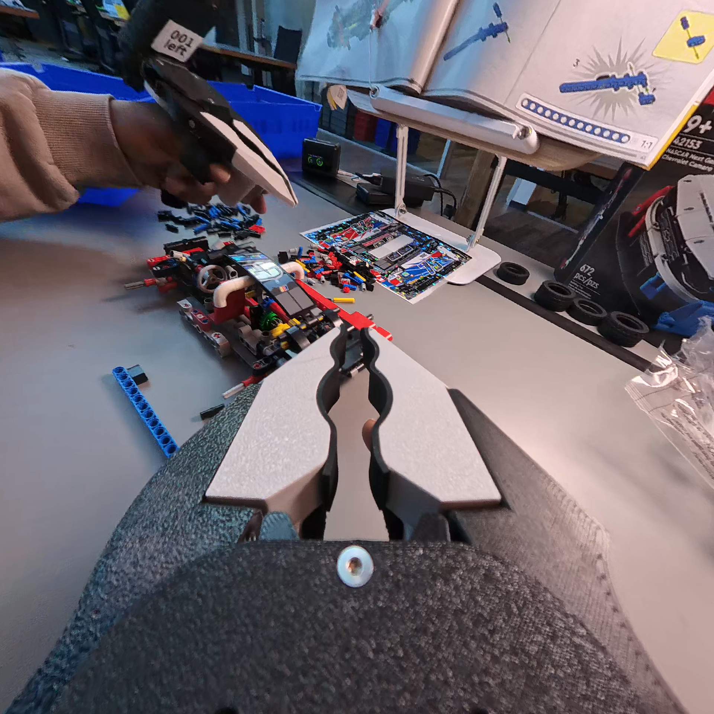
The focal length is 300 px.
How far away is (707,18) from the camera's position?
0.792 feet

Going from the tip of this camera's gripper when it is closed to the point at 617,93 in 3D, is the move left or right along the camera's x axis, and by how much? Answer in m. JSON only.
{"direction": "right", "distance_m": 0.234}

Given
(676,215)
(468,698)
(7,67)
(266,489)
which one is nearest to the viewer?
(468,698)

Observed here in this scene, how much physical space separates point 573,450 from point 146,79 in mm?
465

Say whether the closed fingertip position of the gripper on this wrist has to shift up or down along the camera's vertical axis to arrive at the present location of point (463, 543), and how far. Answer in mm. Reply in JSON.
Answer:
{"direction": "down", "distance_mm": 51}

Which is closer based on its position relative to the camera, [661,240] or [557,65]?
[557,65]

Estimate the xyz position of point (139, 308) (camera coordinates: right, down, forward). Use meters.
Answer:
(-0.195, -0.043, 0.269)

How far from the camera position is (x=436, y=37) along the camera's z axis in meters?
0.323

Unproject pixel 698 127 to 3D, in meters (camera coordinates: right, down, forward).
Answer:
(0.335, -0.225, 0.294)

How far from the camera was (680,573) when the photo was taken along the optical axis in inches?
7.16

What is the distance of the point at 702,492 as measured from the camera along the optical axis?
0.226 meters

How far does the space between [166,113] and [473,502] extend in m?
0.382

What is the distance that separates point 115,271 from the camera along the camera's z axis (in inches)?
11.89

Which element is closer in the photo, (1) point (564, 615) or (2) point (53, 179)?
(1) point (564, 615)

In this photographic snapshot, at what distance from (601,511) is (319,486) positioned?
0.231 meters

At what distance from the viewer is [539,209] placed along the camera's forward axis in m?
3.347

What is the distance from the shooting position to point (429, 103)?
1.101 ft

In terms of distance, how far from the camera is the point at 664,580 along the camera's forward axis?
0.582 feet

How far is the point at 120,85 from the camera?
506 mm

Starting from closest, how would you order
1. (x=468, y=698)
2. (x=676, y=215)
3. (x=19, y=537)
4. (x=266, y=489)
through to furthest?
(x=468, y=698), (x=266, y=489), (x=19, y=537), (x=676, y=215)

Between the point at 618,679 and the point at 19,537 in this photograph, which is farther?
the point at 19,537

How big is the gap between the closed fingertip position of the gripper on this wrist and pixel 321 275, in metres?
0.224

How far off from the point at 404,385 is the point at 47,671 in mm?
87

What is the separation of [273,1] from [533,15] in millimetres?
6557

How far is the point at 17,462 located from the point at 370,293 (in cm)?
30.5

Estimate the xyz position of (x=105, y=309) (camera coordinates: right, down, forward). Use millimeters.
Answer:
(-220, -42, 262)

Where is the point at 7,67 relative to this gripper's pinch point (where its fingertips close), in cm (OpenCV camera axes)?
(-47.7, -38.2, 25.7)
